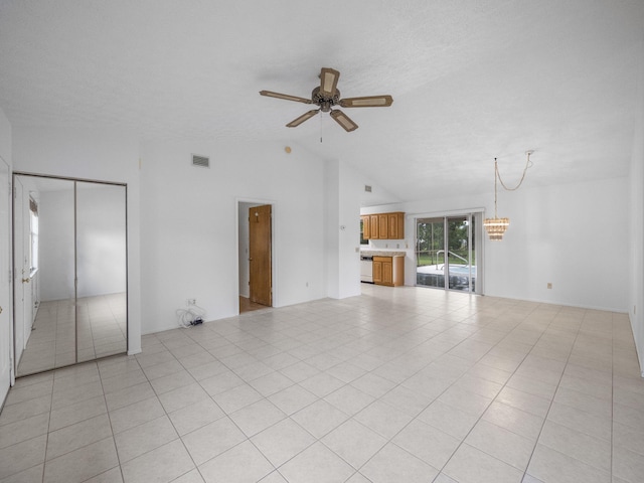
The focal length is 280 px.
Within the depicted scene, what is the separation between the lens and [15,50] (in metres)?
1.88

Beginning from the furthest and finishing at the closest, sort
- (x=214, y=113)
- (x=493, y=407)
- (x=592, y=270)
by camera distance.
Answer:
(x=592, y=270)
(x=214, y=113)
(x=493, y=407)

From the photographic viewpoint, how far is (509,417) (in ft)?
7.32

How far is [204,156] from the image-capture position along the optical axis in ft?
15.5

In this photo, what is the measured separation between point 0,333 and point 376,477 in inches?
128

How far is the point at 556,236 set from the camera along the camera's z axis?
6008mm

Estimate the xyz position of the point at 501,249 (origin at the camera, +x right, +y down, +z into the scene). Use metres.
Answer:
(4.29, 0.18, 6.75)

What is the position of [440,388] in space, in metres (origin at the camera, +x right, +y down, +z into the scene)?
(1.11, 1.38, 2.65)

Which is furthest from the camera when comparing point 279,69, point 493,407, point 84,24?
point 279,69

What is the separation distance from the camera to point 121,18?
1800 millimetres

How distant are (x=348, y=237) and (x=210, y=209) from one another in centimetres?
321

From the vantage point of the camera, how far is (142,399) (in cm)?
251

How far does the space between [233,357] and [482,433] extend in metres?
2.60

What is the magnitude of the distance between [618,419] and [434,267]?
599cm

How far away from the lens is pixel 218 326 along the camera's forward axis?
180 inches

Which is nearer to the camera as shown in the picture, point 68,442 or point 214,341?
point 68,442

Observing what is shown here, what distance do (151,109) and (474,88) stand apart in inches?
153

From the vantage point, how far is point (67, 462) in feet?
5.91

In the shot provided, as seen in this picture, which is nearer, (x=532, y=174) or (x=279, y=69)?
(x=279, y=69)

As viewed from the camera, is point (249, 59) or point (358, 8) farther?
point (249, 59)

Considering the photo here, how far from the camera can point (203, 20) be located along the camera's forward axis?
1970 millimetres

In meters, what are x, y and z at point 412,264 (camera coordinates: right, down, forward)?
(2.72, 0.68, 8.54)

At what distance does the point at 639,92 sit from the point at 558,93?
0.71 meters
